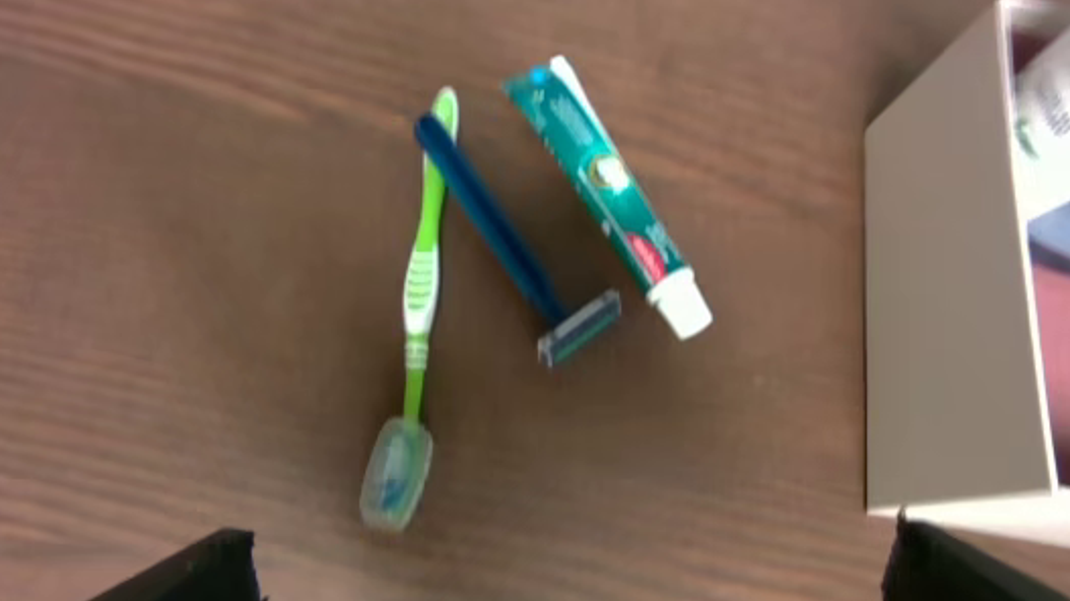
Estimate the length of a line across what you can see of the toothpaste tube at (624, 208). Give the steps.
Physical size: about 14.4 cm
Endpoints: (532, 69), (704, 328)
Size in pixels = sqrt((704 - 532)^2 + (328 - 69)^2) = 311 px
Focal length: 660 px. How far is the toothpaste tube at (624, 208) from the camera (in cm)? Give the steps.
Distance from the camera = focal length * physical size / size in pixels = 660 * 14.4 / 311 = 30.6 cm
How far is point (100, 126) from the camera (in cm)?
27.2
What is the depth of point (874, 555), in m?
0.267
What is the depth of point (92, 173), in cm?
26.5
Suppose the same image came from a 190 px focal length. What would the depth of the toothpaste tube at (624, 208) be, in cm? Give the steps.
Distance from the camera = focal length * physical size / size in pixels = 190 * 14.4 / 311 = 8.8 cm
